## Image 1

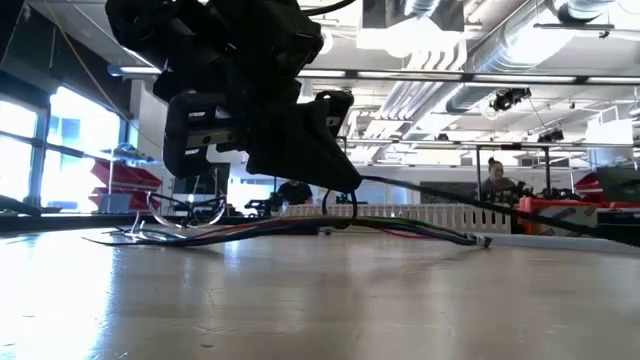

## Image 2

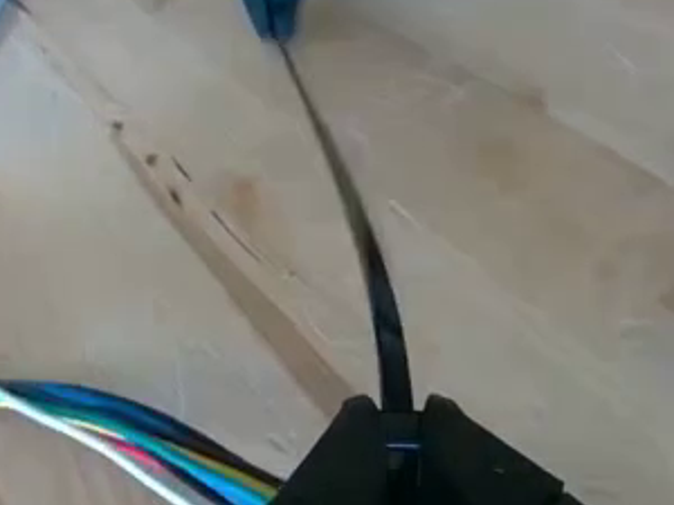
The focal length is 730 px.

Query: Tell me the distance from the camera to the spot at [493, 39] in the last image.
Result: 0.224 metres
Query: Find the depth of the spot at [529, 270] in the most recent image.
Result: 0.176 metres
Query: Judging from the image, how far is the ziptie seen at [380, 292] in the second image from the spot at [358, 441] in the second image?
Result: 0.101 metres
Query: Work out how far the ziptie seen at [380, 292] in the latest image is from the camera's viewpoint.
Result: 0.185 metres
